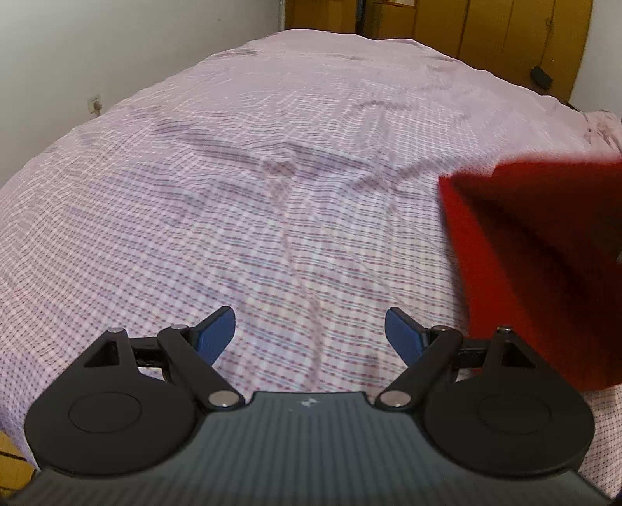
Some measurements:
Question: How far apart, point to point, are pixel (386, 236) and pixel (410, 147) in centimeters? Roughly is fine.
Answer: 14 cm

Question: Estimate how far from the lens pixel (533, 287) is. (in centimeters) Roughly is fine.
Answer: 17 cm

Question: Which is at less depth: pixel (267, 332) or pixel (343, 211)?
Answer: Pixel (267, 332)

Question: Which of pixel (252, 304) or pixel (410, 147) is the shorter distance from the camera?
Answer: Pixel (252, 304)

Question: What's the distance to pixel (288, 14) from the camera position in centimeters? Roughly is fine.
Answer: 242 cm

Question: From the camera, how far is pixel (386, 236) in centimeters? Roughly is fine.
Answer: 24 cm

Question: how far is it pixel (288, 14) to pixel (533, 287)
(in centimeters) Roughly is fine.
Answer: 343 cm

Question: Using depth, how far is pixel (267, 332) from pixel (343, 211) in centimeters? Roughly is fine.
Answer: 13 cm

